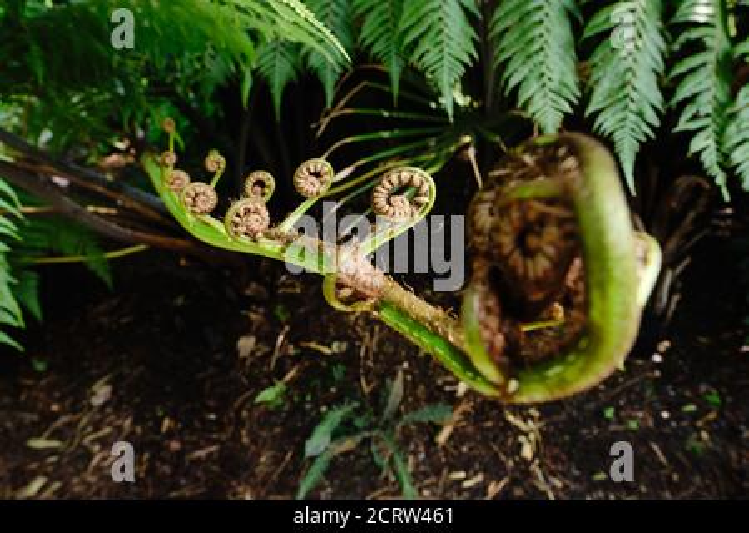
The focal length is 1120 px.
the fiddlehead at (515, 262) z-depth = 37.6 cm
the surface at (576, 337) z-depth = 36.5 cm
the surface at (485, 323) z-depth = 38.5 cm
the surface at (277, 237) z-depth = 49.5 cm
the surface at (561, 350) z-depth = 37.2 cm
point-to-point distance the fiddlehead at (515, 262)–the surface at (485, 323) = 2.5 cm
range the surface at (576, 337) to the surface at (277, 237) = 17.3 cm
